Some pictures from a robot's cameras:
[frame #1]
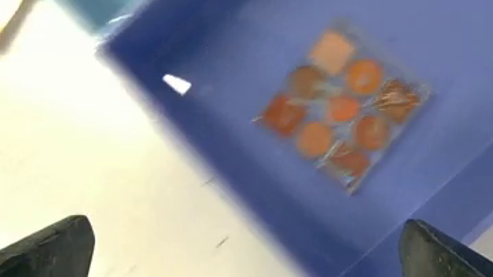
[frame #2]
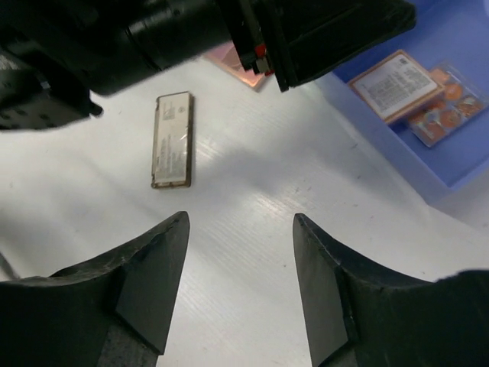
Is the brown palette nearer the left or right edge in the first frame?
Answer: right
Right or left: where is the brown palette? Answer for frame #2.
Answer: left
